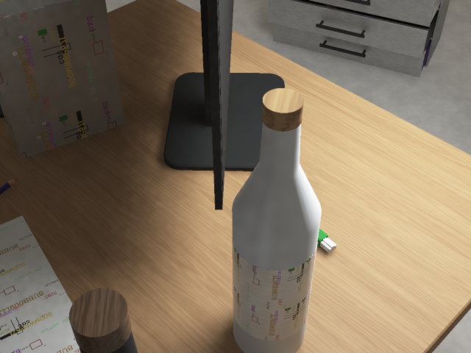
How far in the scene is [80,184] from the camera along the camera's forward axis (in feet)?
2.698

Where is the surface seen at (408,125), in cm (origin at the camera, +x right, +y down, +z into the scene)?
(25.0, -7.4, 90.9)

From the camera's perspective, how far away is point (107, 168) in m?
0.845

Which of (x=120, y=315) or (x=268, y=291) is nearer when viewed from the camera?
(x=120, y=315)

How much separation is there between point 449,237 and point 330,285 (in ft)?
0.546

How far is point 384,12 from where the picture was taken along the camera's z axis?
188.5cm

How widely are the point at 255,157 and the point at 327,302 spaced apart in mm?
240

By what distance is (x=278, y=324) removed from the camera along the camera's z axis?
1.935ft

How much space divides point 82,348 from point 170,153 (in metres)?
0.539

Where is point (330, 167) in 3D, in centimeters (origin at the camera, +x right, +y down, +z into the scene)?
(12.7, -1.2, 84.5)

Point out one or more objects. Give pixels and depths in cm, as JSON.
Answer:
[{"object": "bottle", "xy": [274, 236], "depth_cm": 50.6}]

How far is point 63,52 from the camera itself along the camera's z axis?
0.791 metres

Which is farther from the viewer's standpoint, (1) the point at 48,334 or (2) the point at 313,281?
(2) the point at 313,281

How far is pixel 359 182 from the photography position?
2.706ft

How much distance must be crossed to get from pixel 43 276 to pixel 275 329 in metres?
0.285

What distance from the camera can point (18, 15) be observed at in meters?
0.731

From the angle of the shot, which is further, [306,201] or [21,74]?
[21,74]

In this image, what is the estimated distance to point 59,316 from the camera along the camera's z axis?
2.217ft
